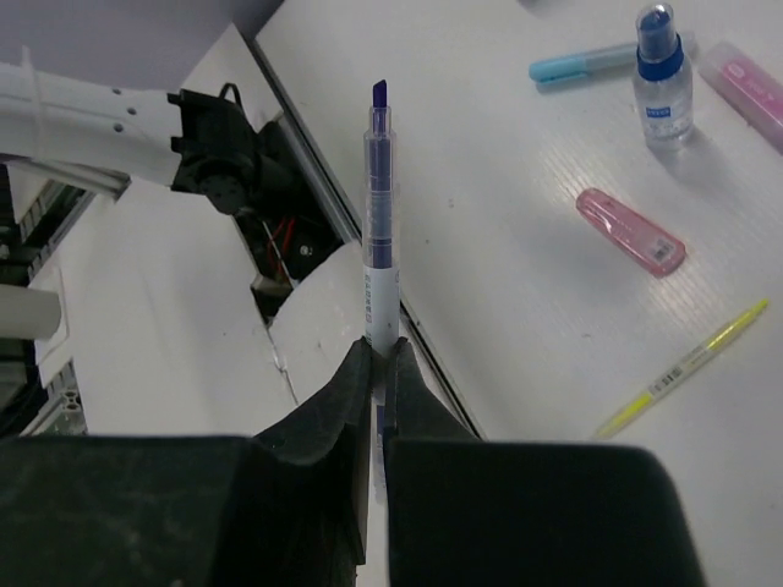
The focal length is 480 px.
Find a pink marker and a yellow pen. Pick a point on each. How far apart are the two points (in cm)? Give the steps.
Pink marker: at (645, 241), depth ≈ 33.3 cm
Yellow pen: at (729, 330), depth ≈ 30.7 cm
Difference across the image ≈ 7.3 cm
Depth difference = 33.3 − 30.7 = 2.6 cm
Distance = √(difference across the image² + depth difference²) = √(7.3² + 2.6²) = 7.7 cm
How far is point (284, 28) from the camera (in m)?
0.596
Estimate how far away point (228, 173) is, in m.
0.418
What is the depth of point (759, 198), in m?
0.311
